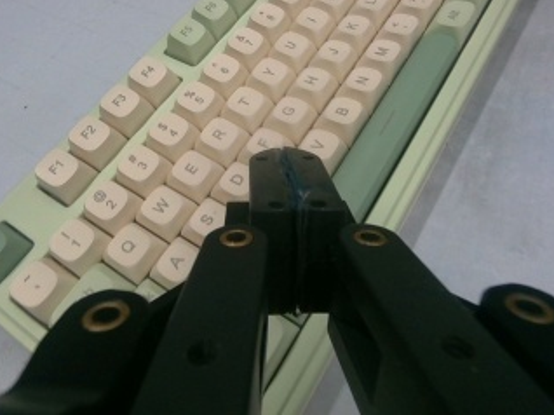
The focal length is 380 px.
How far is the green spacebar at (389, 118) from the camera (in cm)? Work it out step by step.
Actual span: about 1.7 cm
Endpoints: (376, 110), (413, 133)
Apparent span = sqrt((413 - 376)^2 + (133 - 110)^2) = 44 px
Depth = focal length * actual span / apparent span = 380 * 1.7 / 44 = 14.7 cm
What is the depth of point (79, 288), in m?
0.129
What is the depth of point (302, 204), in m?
0.087
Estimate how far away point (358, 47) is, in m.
0.170
